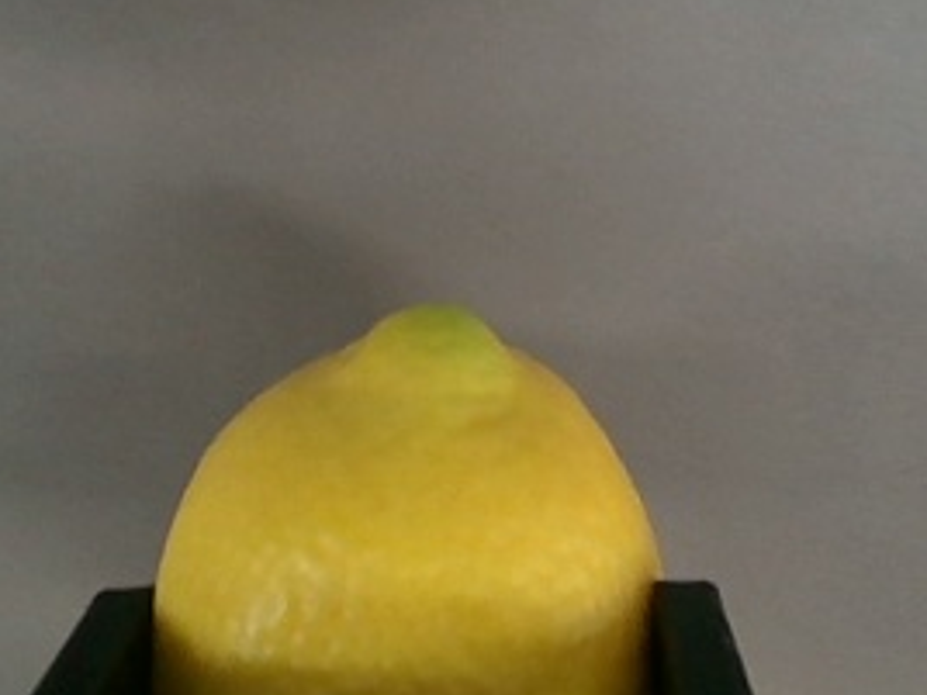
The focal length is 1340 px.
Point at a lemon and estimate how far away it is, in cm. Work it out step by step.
Location: (409, 565)
Endpoints: (155, 642), (643, 648)
Size in the image = √((643 − 155)² + (648 − 642)²) = 488 px
True size ≈ 5.2 cm
Depth = focal length × true size ÷ size in the image = 1340 × 5.2 ÷ 488 = 14.3 cm
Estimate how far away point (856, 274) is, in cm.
24.2
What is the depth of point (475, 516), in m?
0.14
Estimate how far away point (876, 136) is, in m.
0.23
